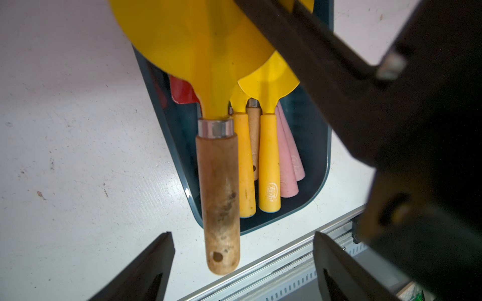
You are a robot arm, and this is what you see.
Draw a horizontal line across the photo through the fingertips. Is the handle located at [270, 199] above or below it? above
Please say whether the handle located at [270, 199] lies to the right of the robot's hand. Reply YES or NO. YES
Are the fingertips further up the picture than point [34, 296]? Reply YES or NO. YES
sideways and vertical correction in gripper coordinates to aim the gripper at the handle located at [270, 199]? 3.1 cm right / 3.9 cm down
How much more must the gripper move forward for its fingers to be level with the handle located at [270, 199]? 7.5 cm
